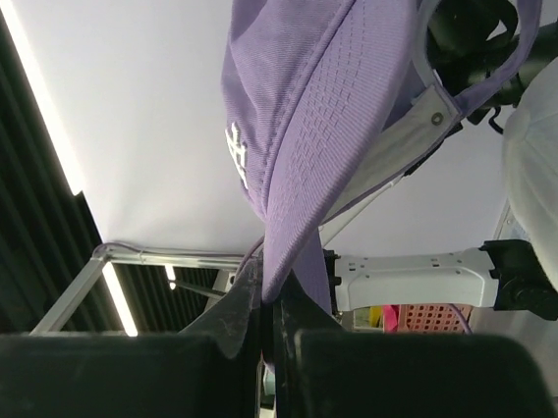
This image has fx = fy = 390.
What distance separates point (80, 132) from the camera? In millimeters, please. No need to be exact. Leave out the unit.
806

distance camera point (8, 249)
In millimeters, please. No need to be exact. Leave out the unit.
2017

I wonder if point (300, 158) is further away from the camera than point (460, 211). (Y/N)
N.

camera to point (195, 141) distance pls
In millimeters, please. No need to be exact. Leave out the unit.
791

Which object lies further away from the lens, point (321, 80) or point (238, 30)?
point (238, 30)

